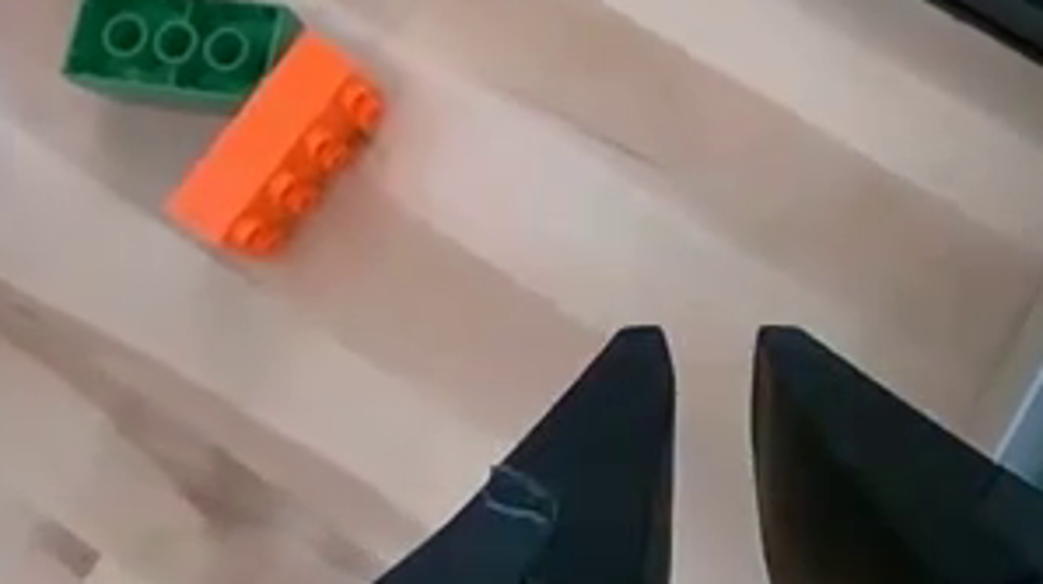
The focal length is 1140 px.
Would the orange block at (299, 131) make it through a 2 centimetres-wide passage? no
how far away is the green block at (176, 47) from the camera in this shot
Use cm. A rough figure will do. 35 centimetres
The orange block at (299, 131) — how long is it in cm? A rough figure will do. 6 centimetres
